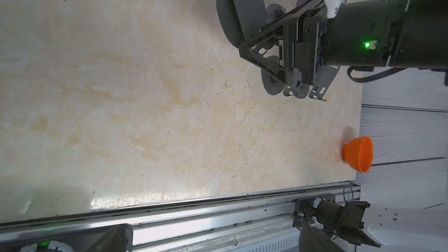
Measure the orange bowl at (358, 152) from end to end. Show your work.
Physical size: about 9.8 cm
Edge pixels: (342, 154), (373, 154)
Apparent size = 373 - 342 = 31 px
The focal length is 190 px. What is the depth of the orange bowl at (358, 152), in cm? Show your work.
Depth = focal length * physical size / apparent size = 190 * 9.8 / 31 = 60.1 cm
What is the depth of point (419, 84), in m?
0.599
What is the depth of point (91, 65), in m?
0.246
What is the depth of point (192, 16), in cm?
31.8
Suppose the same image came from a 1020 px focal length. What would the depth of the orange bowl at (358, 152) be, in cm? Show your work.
Depth = focal length * physical size / apparent size = 1020 * 9.8 / 31 = 322.5 cm
